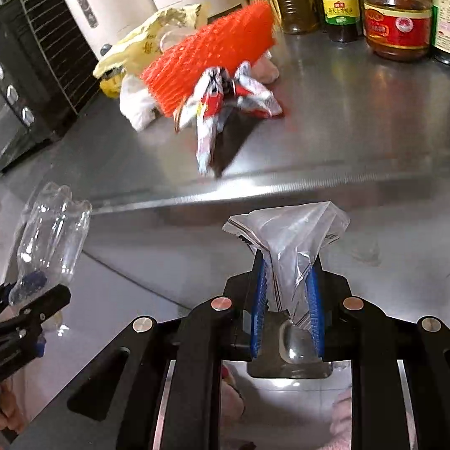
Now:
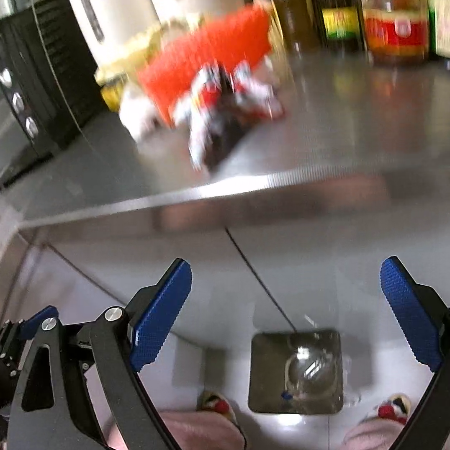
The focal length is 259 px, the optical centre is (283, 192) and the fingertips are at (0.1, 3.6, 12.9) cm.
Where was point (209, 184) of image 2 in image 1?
[216, 187]
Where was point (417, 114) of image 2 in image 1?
[414, 116]
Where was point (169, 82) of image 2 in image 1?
[171, 82]
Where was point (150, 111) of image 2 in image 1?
[150, 102]
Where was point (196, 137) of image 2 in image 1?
[203, 146]
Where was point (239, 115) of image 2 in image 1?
[239, 112]
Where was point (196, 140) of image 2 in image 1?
[203, 149]
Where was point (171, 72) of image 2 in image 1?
[173, 74]
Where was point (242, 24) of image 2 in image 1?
[243, 25]
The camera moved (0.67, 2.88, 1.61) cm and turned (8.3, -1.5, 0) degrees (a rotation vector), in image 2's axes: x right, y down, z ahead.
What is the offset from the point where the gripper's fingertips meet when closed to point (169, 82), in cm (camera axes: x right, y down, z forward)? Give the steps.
Same point in image 1: (171, 82)
Lens distortion: significant, but it mostly cancels in the depth
Without the rotation = (171, 82) rotated by (-8.3, 1.5, 0) degrees = (184, 125)
Shift in y = 125 - 82 = 43 px
Pixels from centre = 125 - 192 = -67 px
Depth = (focal length * move down - pixels from centre * move ahead) / shift = (259 * 2.88 - (-67) * 1.61) / 43 = (745.92 - (-107.87)) / 43 = 853.79 / 43 = 19.9 cm
Right of the camera ~ -10.1 cm
Down from the camera ~ -9.8 cm
From the fingertips = (right, down, depth) - fingertips = (-10.1, -9.8, 19.9) - (0.1, 3.6, 12.9) = (-10.2, -13.4, 7.0) cm
Would the fingertips close on that exact spot? no
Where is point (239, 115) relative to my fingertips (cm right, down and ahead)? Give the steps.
Same point in image 1: (239, 112)
Lens distortion: small
Without the rotation = (239, 112) rotated by (-8.3, 1.5, 0) degrees = (247, 152)
Shift in y = 152 - 115 = 37 px
Pixels from centre = 152 - 192 = -40 px
Depth = (focal length * move down - pixels from centre * move ahead) / shift = (259 * 2.88 - (-40) * 1.61) / 37 = (745.92 - (-64.4)) / 37 = 810.32 / 37 = 21.9 cm
Right of the camera ~ -3.9 cm
Down from the camera ~ -6.9 cm
From the fingertips = (right, down, depth) - fingertips = (-3.9, -6.9, 21.9) - (0.1, 3.6, 12.9) = (-4.0, -10.5, 9.0) cm
Would the fingertips close on that exact spot? no
